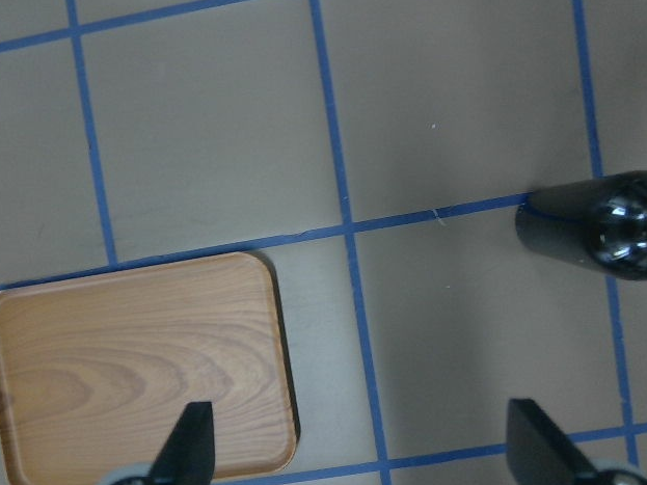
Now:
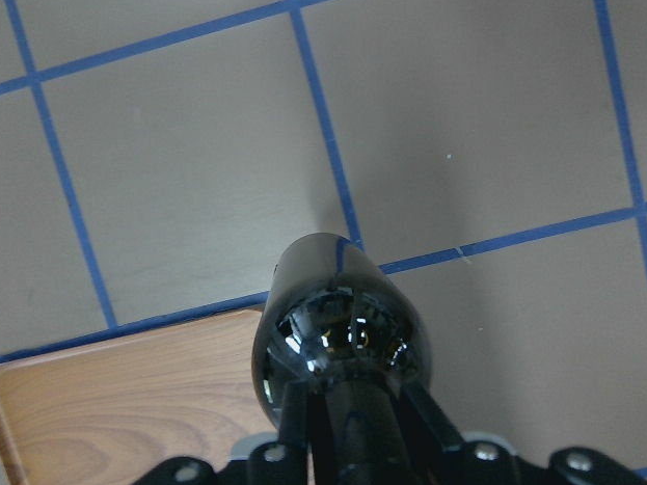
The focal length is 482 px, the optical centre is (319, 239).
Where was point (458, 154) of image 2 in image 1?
[440, 125]
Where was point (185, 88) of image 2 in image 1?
[203, 52]
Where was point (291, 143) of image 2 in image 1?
[291, 106]
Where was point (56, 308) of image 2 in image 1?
[63, 242]
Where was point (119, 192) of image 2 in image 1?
[134, 139]
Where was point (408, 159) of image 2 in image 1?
[395, 127]
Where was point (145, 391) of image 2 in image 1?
[135, 326]
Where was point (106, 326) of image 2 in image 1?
[107, 262]
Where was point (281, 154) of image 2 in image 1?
[282, 115]
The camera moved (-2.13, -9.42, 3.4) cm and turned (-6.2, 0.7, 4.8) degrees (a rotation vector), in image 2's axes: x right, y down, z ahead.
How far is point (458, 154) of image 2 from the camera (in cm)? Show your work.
Match in image 1: (440, 125)
Lens distortion: small
Without the rotation = (440, 125) rotated by (6.2, -0.7, -4.8) degrees = (425, 59)
Disparity in y = 59 − 154 = -95 px
Pixels from centre = 59 − 239 = -180 px
Depth = (focal length × move down − pixels from centre × move ahead) ÷ disparity = (482 × (-9.42) − (-180) × 3.4) ÷ (-95) = (-4540.44 − (-612)) ÷ (-95) = -3928.44 ÷ (-95) = 41.4 cm
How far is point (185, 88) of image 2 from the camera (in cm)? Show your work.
Match in image 1: (203, 52)
Lens distortion: small
Without the rotation = (203, 52) rotated by (6.2, -0.7, -4.8) degrees = (173, 0)
Disparity in y = 0 − 88 = -88 px
Pixels from centre = 0 − 239 = -239 px
Depth = (focal length × move down − pixels from centre × move ahead) ÷ disparity = (482 × (-9.42) − (-239) × 3.4) ÷ (-88) = (-4540.44 − (-812.6)) ÷ (-88) = -3727.84 ÷ (-88) = 42.4 cm
